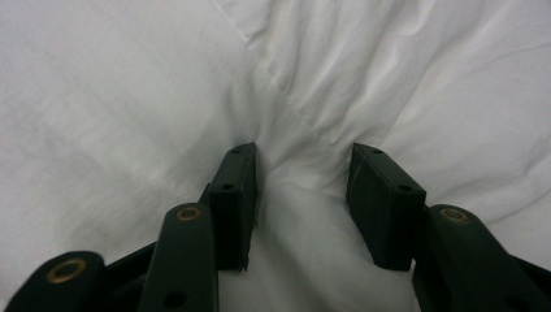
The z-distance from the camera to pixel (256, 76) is 126 mm.
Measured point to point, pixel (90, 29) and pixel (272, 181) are 110 mm apart.
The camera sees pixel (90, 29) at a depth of 130 mm.
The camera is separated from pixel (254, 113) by 130 mm.
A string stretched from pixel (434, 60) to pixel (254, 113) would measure 86 mm.
